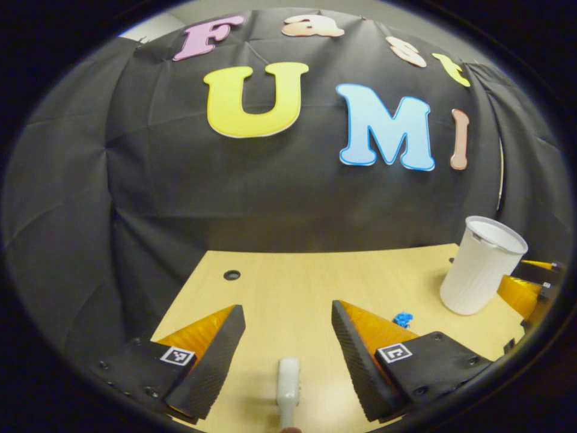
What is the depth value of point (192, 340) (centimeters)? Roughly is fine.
8 centimeters
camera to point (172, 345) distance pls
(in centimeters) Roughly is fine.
7 centimeters
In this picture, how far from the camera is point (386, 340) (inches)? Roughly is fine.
3 inches
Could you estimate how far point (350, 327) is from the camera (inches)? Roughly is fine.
4 inches
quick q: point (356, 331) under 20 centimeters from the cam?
yes
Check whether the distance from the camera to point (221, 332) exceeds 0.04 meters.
yes
